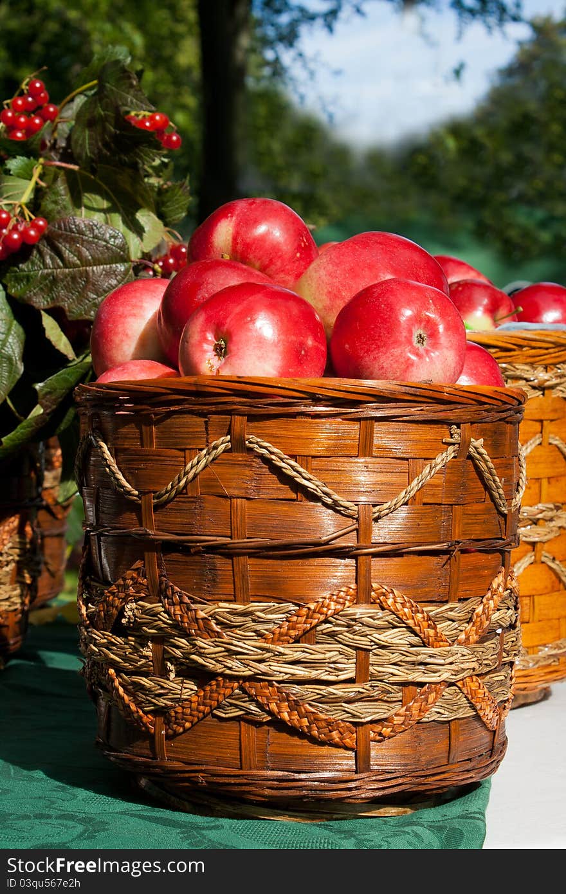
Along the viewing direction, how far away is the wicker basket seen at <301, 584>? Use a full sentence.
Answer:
From the look of it, the wicker basket seen at <301, 584> is 727 millimeters from the camera.
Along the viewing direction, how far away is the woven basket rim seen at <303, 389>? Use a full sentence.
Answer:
From the look of it, the woven basket rim seen at <303, 389> is 713 millimeters from the camera.
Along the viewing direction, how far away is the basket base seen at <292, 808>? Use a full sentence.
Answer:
From the look of it, the basket base seen at <292, 808> is 759 millimeters from the camera.
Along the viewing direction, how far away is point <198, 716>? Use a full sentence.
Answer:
From the look of it, point <198, 716> is 741 millimeters from the camera.
